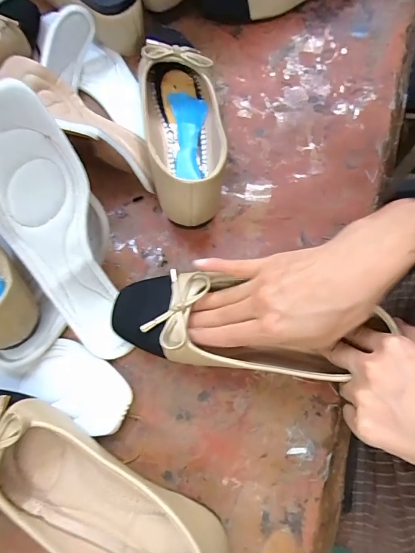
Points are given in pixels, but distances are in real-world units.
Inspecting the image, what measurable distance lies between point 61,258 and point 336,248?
0.726 ft

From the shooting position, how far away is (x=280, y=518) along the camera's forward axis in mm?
293

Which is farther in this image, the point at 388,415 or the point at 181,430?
the point at 181,430

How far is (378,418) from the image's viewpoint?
23.7cm

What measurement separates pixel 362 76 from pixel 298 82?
0.07 m

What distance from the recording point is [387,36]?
1.477 ft

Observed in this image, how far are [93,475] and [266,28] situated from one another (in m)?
0.53

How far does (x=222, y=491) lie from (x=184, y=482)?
3.3 centimetres

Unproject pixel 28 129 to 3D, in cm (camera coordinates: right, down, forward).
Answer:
(-12.9, -10.6, 26.1)

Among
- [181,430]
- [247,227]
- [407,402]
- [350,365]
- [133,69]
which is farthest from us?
[133,69]

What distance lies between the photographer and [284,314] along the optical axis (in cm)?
26.7

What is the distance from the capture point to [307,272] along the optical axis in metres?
0.27

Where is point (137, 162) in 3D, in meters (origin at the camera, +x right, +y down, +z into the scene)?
(-0.068, -0.111, 0.352)

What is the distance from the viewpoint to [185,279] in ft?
1.06

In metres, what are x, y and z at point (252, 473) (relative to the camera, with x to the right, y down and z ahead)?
(0.038, 0.166, 0.304)

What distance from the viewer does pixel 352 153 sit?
1.324 feet

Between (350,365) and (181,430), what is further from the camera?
(181,430)

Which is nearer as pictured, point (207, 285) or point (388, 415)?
point (388, 415)

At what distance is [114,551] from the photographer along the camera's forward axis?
0.909 feet

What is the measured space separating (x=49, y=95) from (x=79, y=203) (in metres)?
0.18

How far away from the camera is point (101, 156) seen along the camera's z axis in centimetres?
40.7

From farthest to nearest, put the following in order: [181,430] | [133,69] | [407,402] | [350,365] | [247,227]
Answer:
[133,69], [247,227], [181,430], [350,365], [407,402]

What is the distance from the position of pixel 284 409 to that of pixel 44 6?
0.58 meters
